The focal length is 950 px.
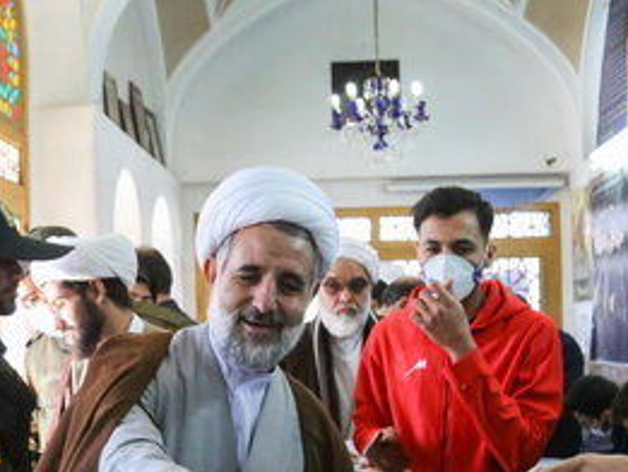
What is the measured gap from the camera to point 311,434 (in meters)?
1.50

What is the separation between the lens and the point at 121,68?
1062 cm

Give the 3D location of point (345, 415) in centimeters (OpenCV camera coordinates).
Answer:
(9, 55, 288)

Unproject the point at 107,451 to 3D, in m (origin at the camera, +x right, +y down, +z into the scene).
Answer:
(-0.30, 0.31, 1.32)

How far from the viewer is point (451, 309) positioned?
1858mm

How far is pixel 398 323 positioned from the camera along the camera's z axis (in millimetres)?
2233

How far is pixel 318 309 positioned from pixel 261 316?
5.26 feet

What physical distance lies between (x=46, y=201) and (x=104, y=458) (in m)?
7.08

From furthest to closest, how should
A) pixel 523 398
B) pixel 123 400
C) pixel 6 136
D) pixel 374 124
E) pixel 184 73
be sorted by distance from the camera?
pixel 184 73 → pixel 374 124 → pixel 6 136 → pixel 523 398 → pixel 123 400

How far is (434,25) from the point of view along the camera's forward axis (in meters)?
13.4

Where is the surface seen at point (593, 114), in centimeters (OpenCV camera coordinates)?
(343, -147, 1228)

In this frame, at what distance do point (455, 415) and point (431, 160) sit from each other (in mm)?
11432

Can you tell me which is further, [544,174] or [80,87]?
[544,174]

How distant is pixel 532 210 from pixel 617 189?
106 inches

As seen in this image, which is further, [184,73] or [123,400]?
[184,73]

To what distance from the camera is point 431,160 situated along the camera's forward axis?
13317mm

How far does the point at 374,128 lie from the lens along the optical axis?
9.89 meters

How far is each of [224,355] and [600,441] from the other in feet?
18.8

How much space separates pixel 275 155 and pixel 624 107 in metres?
4.58

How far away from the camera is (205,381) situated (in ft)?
4.75

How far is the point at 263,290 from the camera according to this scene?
4.61ft

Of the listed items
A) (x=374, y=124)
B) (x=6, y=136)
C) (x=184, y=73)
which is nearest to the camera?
(x=6, y=136)

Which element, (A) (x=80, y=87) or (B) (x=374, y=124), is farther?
(B) (x=374, y=124)
